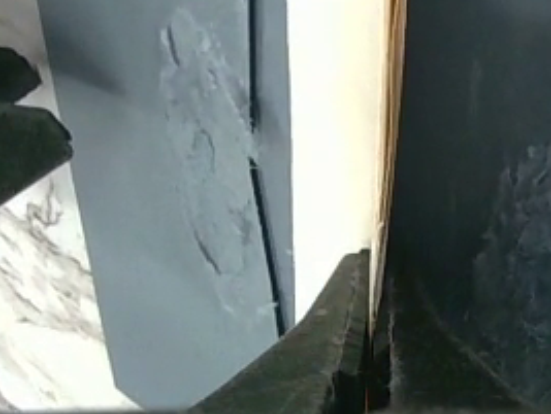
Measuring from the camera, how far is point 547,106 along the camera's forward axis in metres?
0.112

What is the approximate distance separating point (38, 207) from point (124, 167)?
0.215ft

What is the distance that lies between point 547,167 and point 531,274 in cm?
1.9

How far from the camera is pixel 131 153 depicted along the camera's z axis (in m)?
0.211

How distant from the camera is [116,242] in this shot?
237mm

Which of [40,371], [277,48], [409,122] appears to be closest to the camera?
[409,122]

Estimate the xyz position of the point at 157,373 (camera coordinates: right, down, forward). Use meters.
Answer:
(-0.033, 0.049, 0.250)

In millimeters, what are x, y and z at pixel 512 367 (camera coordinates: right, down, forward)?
(40, 27, 134)

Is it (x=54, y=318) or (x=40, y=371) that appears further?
(x=40, y=371)

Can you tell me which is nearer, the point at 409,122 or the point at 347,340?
the point at 347,340

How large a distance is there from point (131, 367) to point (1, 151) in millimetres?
106

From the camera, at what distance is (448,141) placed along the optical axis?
0.125 m

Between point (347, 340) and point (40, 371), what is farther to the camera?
point (40, 371)

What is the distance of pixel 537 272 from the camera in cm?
12.2

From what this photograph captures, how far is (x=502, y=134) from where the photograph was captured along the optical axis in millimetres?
118

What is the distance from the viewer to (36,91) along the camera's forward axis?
238 millimetres

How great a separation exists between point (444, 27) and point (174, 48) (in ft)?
0.251

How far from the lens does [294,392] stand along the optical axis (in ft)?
0.287

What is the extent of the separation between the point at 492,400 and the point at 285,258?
0.322 feet

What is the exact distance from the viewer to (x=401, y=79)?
0.410 ft

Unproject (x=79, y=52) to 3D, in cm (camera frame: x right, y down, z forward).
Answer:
(-4.8, -3.9, 21.1)

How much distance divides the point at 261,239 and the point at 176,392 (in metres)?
0.085

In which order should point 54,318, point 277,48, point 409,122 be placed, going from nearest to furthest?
point 409,122, point 277,48, point 54,318
